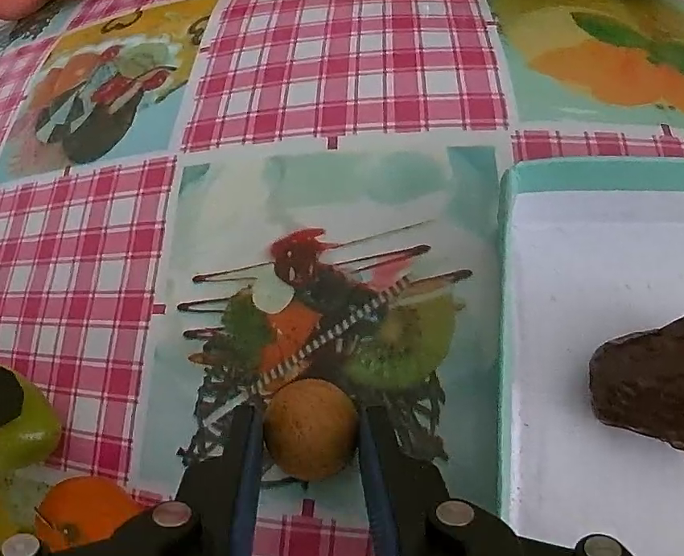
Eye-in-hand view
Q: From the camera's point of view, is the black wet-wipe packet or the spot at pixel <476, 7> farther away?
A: not in view
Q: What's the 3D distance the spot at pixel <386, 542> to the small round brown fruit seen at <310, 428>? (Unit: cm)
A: 4.5
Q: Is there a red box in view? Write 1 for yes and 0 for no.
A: 0
